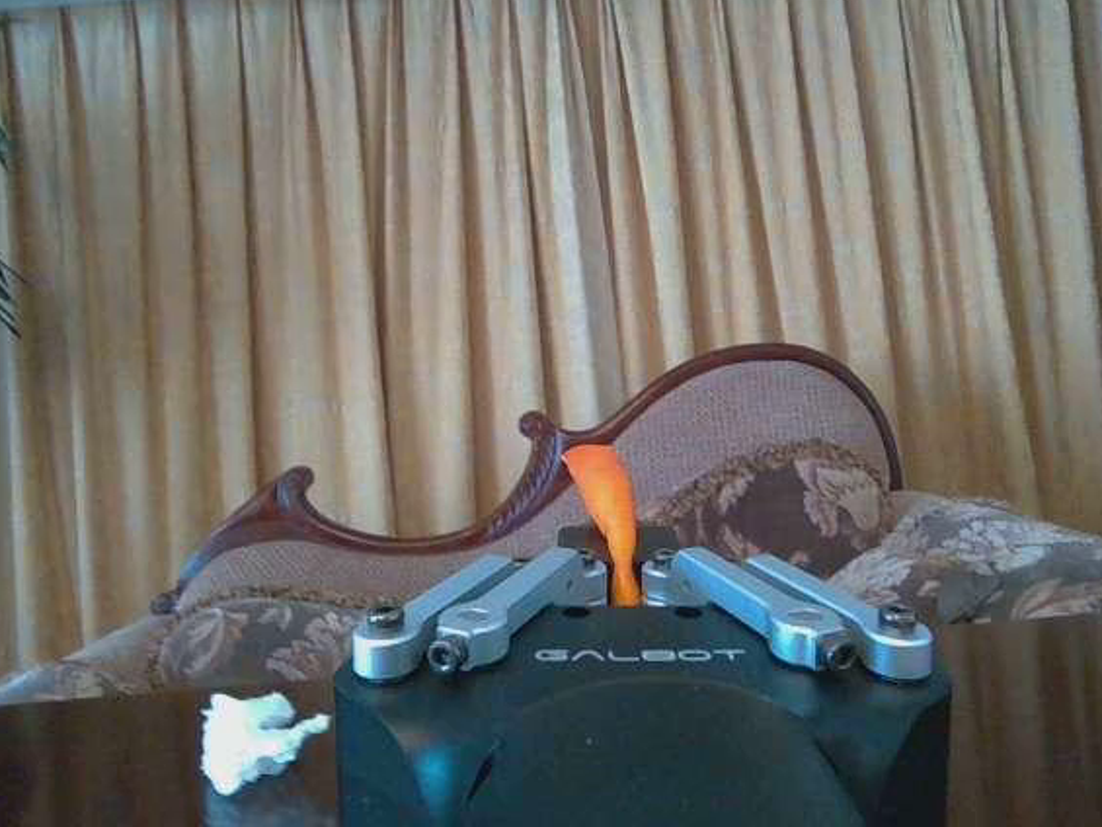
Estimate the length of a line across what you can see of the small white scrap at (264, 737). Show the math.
Physical size ≈ 4.2 cm
Edges: (263, 695), (266, 773)
Size in the image = √((266 − 263)² + (773 − 695)²) = 78 px
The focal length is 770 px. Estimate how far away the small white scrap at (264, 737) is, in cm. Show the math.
Depth = focal length × physical size ÷ size in the image = 770 × 4.2 ÷ 78 = 41.5 cm
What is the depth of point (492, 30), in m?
2.35
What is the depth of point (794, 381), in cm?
172.0
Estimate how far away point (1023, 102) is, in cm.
234.1
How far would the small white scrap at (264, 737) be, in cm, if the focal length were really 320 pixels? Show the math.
Depth = focal length × physical size ÷ size in the image = 320 × 4.2 ÷ 78 = 17.2 cm
